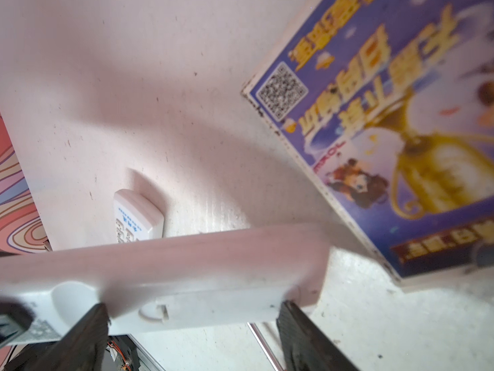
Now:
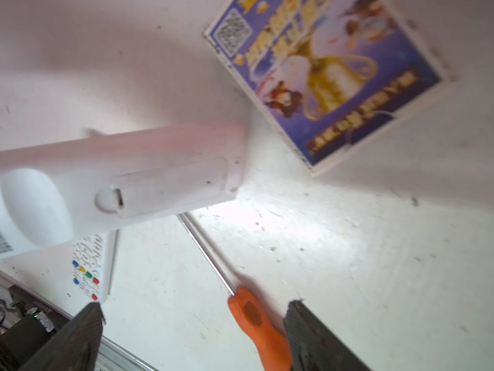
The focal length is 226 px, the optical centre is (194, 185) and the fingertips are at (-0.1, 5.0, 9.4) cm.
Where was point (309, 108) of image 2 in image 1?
[399, 201]
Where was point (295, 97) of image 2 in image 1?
[375, 183]
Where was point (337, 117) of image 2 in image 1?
[453, 223]
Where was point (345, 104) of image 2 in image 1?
[470, 207]
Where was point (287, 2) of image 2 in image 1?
[366, 54]
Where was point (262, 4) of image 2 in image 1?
[323, 57]
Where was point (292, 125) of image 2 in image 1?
[369, 218]
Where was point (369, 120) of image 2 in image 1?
out of view
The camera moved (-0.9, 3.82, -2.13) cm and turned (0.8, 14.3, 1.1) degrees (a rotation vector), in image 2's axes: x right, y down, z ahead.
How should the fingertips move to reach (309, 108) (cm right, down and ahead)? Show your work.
Match in image 1: (399, 201)
Lens distortion: small
With the camera's turn undone = (399, 201) rotated by (-0.8, -14.3, -1.1) degrees = (314, 199)
Parallax in y = 199 - 108 = 91 px
Pixels from centre = 199 - 185 = 14 px
Depth = (focal length × move down - pixels from centre × move ahead) / parallax = (226 × 3.82 - 14 × (-2.13)) / 91 = (863.32 - (-29.82)) / 91 = 893.14 / 91 = 9.8 cm
Right of the camera = (x - centre x) × depth / focal length = (309 - 194) × 9.8 / 226 = 5.0 cm
Down from the camera = (y - centre y) × depth / focal length = (108 - 185) × 9.8 / 226 = -3.3 cm
Offset = (right, down, depth) - fingertips = (5.0, -3.3, 9.8) - (-0.1, 5.0, 9.4) = (5.1, -8.3, 0.4) cm
Would closing now pinch that exact spot? no
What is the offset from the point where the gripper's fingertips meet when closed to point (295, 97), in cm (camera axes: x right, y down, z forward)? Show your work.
Match in image 1: (375, 183)
Lens distortion: small
With the camera's turn undone = (375, 183) rotated by (-0.8, -14.3, -1.1) degrees = (296, 184)
Parallax in y = 184 - 97 = 87 px
Pixels from centre = 184 - 185 = -1 px
Depth = (focal length × move down - pixels from centre × move ahead) / parallax = (226 × 3.82 - (-1) × (-2.13)) / 87 = (863.32 - 2.13) / 87 = 861.19 / 87 = 9.9 cm
Right of the camera ≈ 4.5 cm
Down from the camera ≈ -3.6 cm
Offset = (right, down, depth) - fingertips = (4.5, -3.6, 9.9) - (-0.1, 5.0, 9.4) = (4.6, -8.6, 0.5) cm
Would closing now pinch that exact spot? no
